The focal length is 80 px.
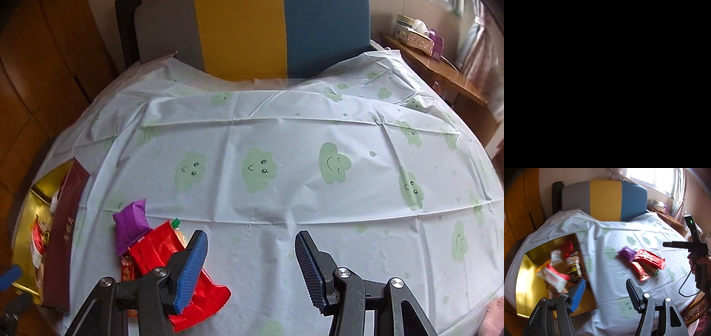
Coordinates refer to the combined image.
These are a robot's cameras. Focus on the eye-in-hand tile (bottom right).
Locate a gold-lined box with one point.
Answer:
[523, 281]

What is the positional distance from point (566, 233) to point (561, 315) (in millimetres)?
412

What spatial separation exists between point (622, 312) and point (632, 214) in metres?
1.044

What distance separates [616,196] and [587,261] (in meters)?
0.898

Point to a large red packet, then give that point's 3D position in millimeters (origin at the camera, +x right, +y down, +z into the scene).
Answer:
[650,259], at (150, 3, 237)

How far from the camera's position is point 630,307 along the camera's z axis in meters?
0.169

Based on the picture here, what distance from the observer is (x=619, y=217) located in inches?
35.70

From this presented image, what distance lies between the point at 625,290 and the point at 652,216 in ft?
3.112

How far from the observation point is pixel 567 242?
0.265 meters

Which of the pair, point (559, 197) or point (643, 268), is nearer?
point (643, 268)

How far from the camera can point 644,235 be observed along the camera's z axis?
1.280ft

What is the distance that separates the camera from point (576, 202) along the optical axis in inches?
28.93

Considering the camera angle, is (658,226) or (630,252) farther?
(658,226)

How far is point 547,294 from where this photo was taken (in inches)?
6.90

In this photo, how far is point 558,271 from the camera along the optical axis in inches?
8.97

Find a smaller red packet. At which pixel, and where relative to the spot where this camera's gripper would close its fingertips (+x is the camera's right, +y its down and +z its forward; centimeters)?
(639, 271), offset (10.5, 0.6, 9.4)

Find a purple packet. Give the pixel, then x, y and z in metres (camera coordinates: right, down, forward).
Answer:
(627, 252), at (0.071, -0.018, 0.259)

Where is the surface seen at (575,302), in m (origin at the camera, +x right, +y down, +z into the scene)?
(-0.033, 0.048, 0.073)

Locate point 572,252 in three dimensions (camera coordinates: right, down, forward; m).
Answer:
(-0.113, -0.019, 0.250)

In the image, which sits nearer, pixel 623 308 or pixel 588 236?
pixel 623 308

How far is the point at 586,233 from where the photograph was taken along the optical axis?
0.362 meters
